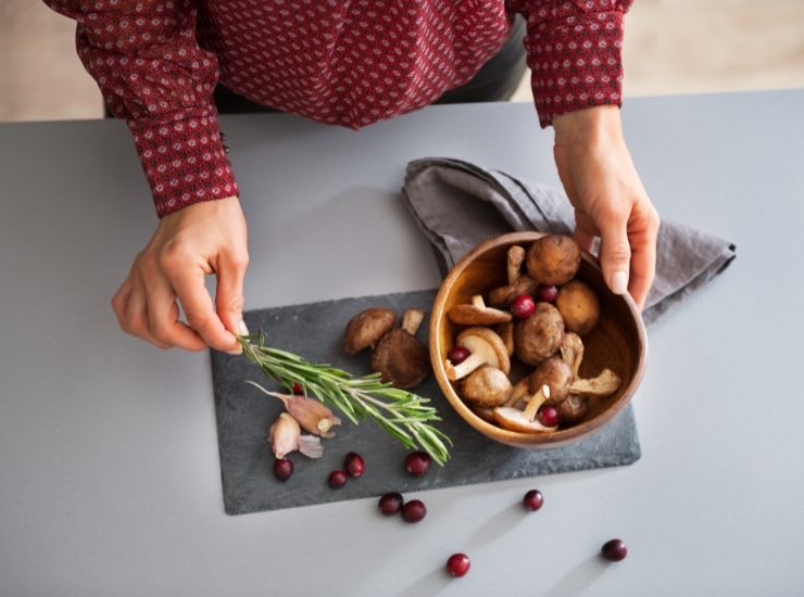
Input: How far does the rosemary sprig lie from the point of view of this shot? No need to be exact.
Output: 38 in.
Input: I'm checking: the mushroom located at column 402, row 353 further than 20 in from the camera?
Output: Yes.
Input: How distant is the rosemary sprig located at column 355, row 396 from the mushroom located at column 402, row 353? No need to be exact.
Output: 3 in.
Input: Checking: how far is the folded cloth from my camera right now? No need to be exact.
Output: 42 in.
